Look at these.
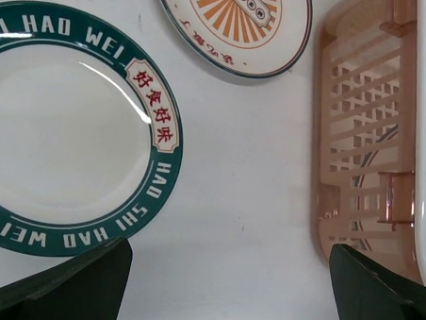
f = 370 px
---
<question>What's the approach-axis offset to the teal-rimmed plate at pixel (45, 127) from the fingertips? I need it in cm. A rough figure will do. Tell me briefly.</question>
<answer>15 centimetres more.</answer>
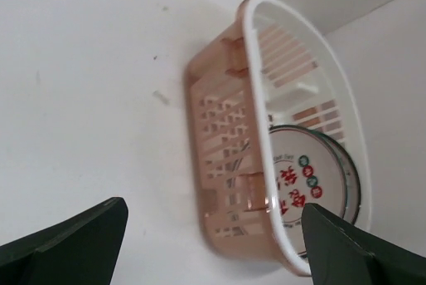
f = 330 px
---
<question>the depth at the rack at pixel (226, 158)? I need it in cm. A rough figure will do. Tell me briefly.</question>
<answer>45 centimetres from the camera.</answer>
